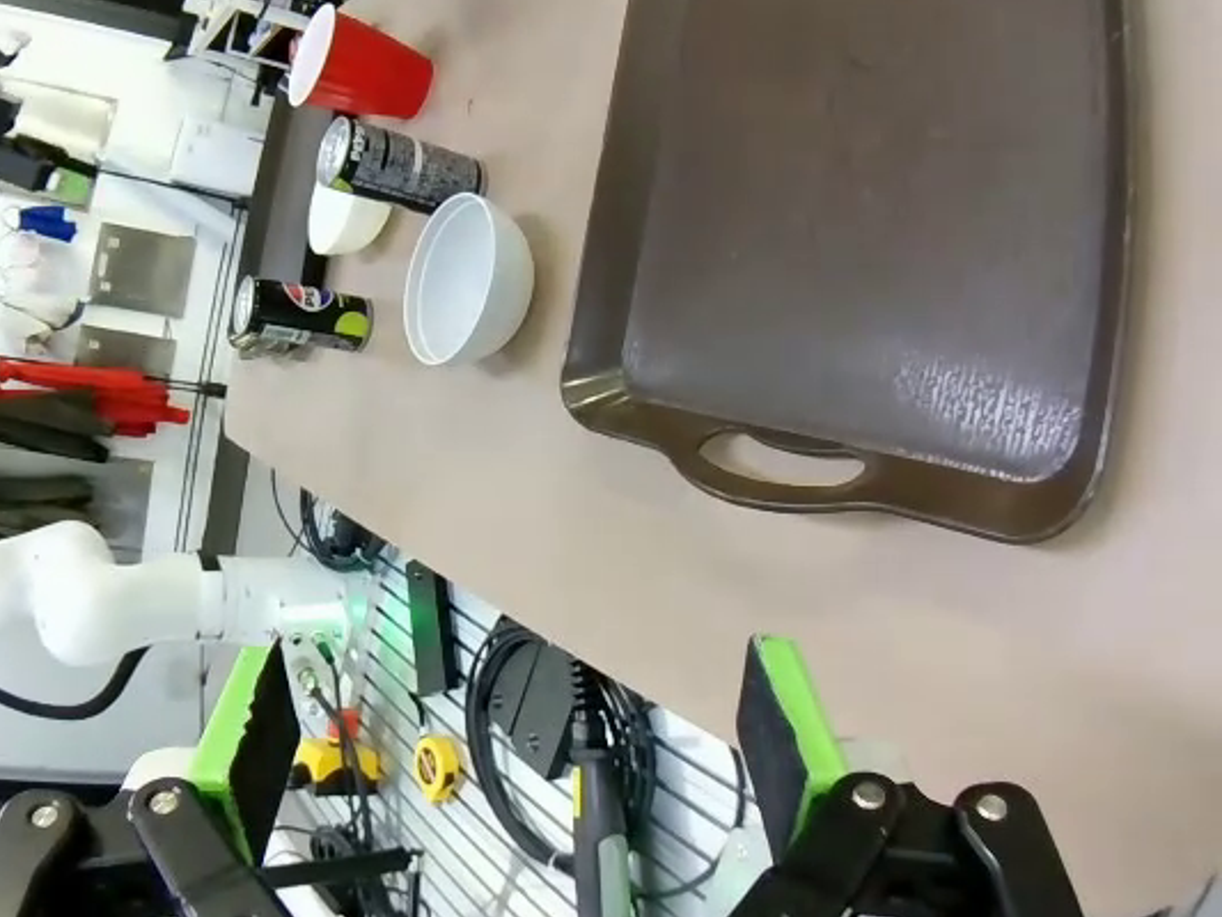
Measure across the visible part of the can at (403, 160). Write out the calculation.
Real size ≈ 4.8 cm
Opposite edges: (391, 202), (411, 138)
Apparent size = √((411 - 391)² + (202 - 138)²) = 67 px
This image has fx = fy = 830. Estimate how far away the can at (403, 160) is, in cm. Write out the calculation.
Depth = focal length · real size / apparent size = 830 · 4.8 / 67 = 59.5 cm
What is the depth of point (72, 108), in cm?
344.1
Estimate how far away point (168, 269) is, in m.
3.863
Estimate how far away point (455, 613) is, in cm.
84.6
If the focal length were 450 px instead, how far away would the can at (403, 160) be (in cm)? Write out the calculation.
Depth = focal length · real size / apparent size = 450 · 4.8 / 67 = 32.2 cm
